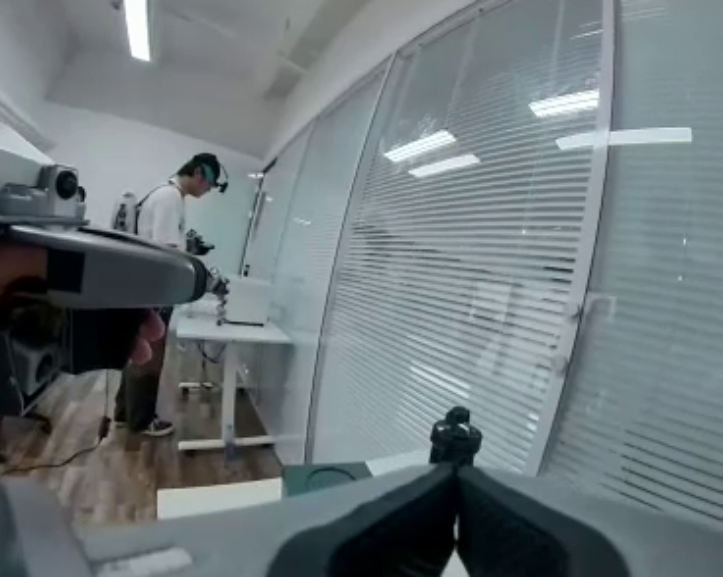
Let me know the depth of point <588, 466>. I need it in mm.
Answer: about 369 mm
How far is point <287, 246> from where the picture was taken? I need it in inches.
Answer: about 89 in
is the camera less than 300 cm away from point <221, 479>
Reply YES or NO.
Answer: YES
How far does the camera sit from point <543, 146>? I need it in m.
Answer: about 0.59 m
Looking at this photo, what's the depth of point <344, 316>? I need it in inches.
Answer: about 51 in
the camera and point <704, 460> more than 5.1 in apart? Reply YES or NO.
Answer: YES
